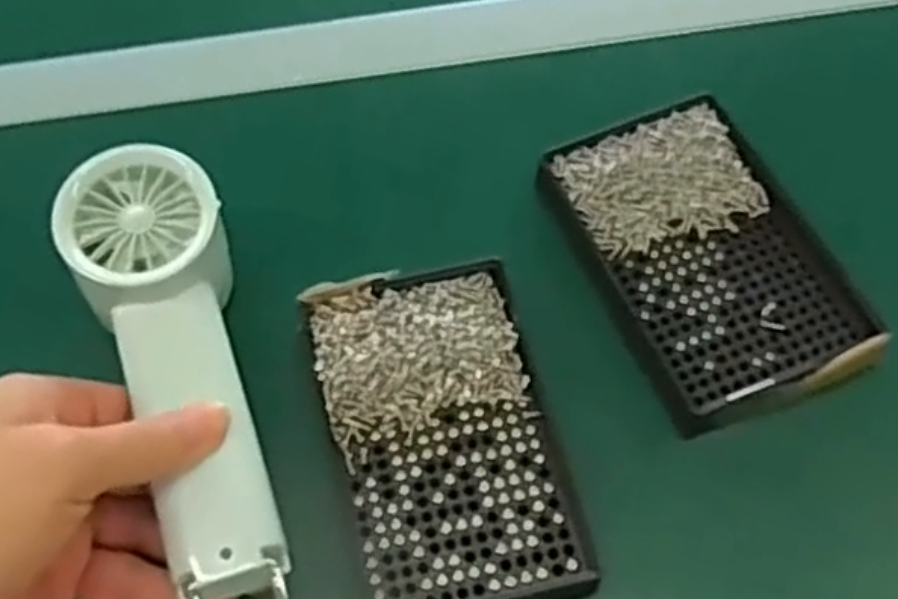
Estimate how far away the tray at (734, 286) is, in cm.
41.8
